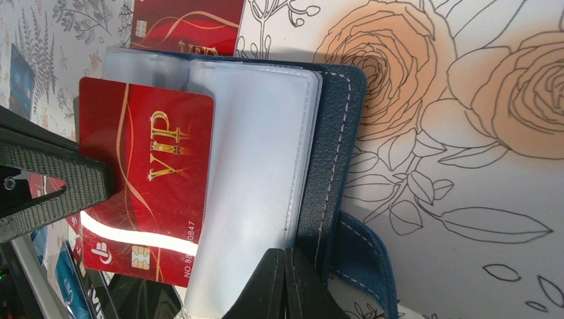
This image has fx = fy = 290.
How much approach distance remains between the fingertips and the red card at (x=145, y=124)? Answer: 3.5 cm from the fingertips.
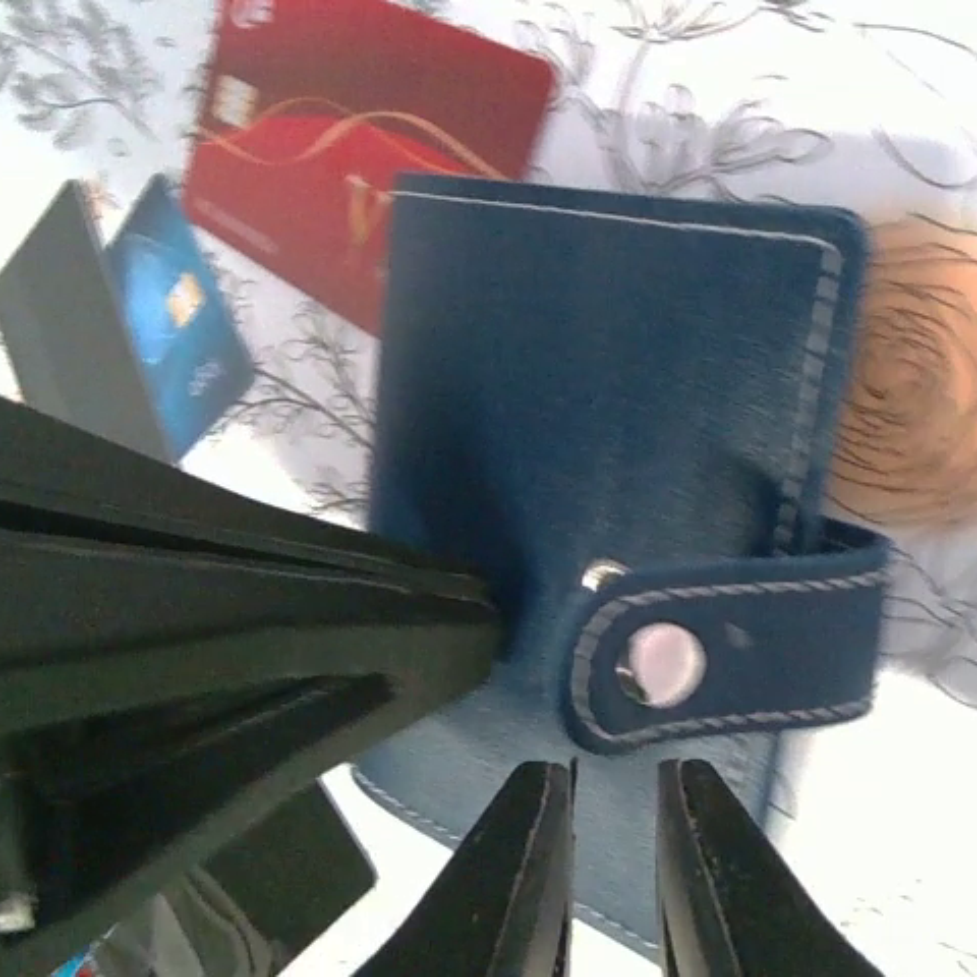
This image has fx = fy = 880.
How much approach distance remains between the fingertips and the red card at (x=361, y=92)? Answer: 9.8 cm from the fingertips.
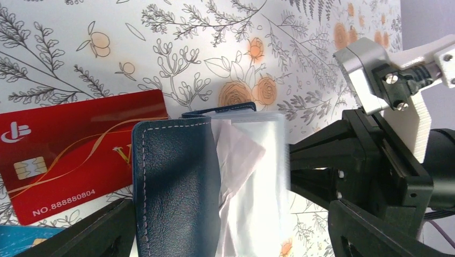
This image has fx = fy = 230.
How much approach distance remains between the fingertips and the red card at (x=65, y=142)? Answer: 3.2 cm from the fingertips.
